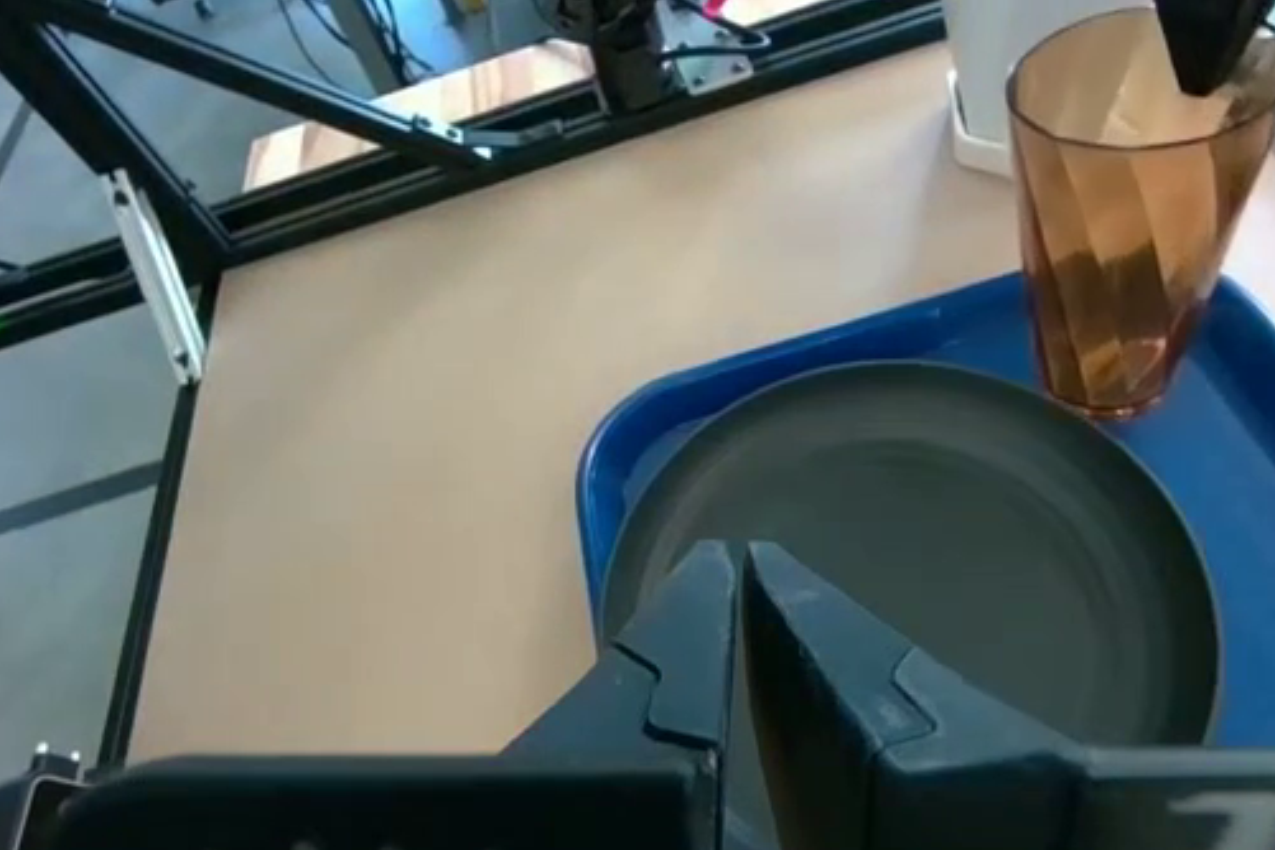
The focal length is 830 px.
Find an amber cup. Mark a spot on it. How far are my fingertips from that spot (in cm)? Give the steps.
Where the fingertips would meet: at (757, 591), depth: about 10.9 cm
Amber cup: at (1128, 209), depth: about 29.6 cm
Forward = object depth - fingertip depth = 29.6 - 10.9 = 18.7 cm
Right of the fingertips: about 15.3 cm
Down from the fingertips: about -10.6 cm
Total distance = sqrt(forward^2 + right^2 + down^2) = sqrt(18.7^2 + 15.3^2 + (-10.6)^2) = 26.4 cm
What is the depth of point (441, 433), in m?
0.523
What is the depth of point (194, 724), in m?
0.442
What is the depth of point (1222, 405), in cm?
40.7
